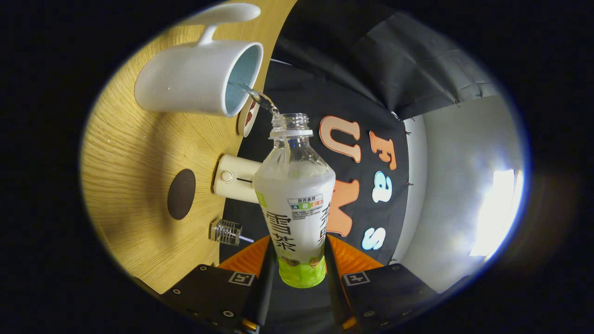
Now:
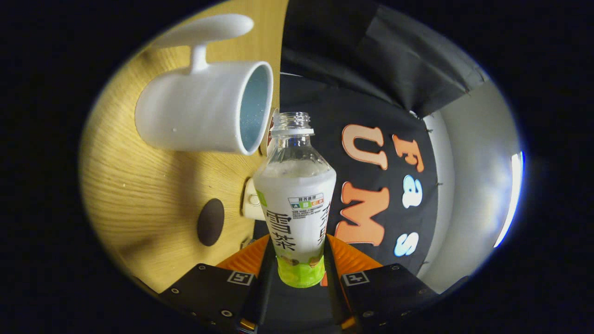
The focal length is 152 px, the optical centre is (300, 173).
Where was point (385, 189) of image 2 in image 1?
[356, 181]
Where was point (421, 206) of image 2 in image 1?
[390, 203]
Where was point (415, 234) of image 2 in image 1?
[382, 230]
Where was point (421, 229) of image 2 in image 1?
[389, 225]
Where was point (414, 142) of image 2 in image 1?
[390, 140]
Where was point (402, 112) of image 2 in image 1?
[383, 111]
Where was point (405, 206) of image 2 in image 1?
[375, 200]
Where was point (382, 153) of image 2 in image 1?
[357, 146]
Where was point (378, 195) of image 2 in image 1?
[349, 186]
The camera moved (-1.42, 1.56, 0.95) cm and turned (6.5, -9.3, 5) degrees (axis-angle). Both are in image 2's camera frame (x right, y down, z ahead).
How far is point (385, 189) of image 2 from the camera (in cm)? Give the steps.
In image 1: (356, 181)
Lens distortion: too large to triangulate
Depth ≈ 63.5 cm
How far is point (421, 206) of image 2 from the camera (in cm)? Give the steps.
In image 1: (390, 203)
Lens distortion: too large to triangulate
Depth ≈ 66.3 cm
